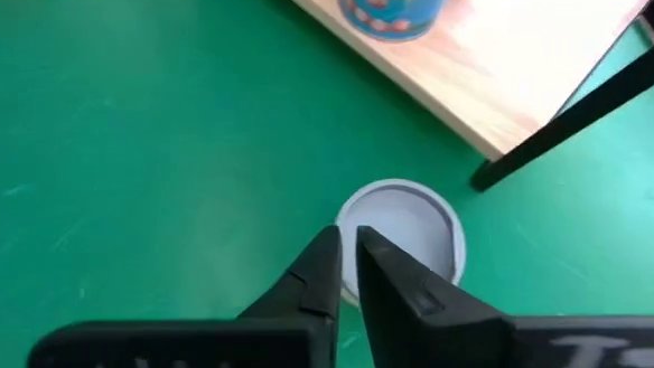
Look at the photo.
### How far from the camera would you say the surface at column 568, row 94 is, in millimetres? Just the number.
224

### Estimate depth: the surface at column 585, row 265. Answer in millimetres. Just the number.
237

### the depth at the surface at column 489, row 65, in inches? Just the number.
8.9

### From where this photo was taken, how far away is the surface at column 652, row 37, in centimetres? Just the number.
31.0

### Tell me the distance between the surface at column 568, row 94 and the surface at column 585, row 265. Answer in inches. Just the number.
4.3

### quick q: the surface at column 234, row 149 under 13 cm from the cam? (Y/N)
N

